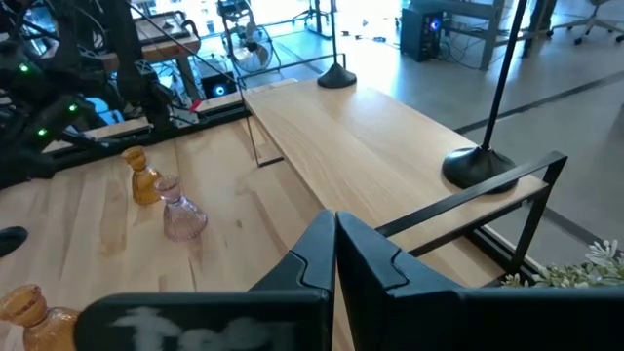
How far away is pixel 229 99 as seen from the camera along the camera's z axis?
901 millimetres

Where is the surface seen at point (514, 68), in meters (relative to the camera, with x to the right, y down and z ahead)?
(1.920, -1.008, 2.954)

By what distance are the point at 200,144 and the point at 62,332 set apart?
459mm

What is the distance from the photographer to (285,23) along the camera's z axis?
4.374 m

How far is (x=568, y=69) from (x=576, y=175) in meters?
1.685

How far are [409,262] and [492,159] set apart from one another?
272 millimetres

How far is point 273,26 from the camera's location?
14.365 feet

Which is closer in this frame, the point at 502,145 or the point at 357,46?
the point at 502,145

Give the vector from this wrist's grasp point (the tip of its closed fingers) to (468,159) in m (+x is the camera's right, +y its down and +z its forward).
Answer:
(0.143, -0.034, 0.196)

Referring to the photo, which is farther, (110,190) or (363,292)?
(110,190)

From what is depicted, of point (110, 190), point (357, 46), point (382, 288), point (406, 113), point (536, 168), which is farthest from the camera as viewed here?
point (357, 46)

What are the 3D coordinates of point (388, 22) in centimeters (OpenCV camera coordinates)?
(96.0, -187.2, 386.3)

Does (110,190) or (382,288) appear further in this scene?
(110,190)

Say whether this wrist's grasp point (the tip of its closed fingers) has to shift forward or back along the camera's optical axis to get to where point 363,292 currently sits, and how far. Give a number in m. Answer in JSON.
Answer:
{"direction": "back", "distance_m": 0.035}

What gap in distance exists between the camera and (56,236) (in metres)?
0.524

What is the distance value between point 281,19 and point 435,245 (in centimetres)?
454.1

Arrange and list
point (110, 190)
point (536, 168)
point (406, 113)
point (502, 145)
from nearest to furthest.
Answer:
1. point (536, 168)
2. point (406, 113)
3. point (110, 190)
4. point (502, 145)

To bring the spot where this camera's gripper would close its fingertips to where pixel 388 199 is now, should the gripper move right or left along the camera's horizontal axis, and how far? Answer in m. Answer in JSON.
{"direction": "right", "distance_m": 0.064}

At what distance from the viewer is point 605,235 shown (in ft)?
4.617

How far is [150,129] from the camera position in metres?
0.763

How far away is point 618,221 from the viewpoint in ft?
4.784

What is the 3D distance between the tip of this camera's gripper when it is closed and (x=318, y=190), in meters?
0.215

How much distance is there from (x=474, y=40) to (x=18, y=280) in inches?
149.66

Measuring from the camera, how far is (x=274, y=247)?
18.32 inches

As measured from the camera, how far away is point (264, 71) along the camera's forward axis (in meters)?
3.404

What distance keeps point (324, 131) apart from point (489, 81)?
2.988 metres

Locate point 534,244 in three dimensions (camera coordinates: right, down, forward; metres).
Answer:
(1.005, 0.305, 1.404)
